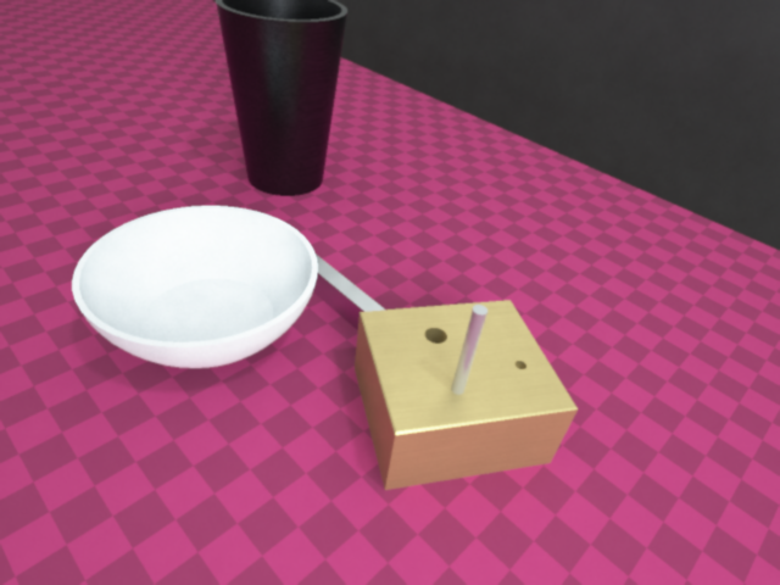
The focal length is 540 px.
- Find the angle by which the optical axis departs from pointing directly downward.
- 51 degrees.
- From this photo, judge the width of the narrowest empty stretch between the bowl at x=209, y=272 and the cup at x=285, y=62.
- 7 cm.
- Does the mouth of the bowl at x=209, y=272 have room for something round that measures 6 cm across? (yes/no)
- Yes.
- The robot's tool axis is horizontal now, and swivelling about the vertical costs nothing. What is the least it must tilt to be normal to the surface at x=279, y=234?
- 15 degrees.
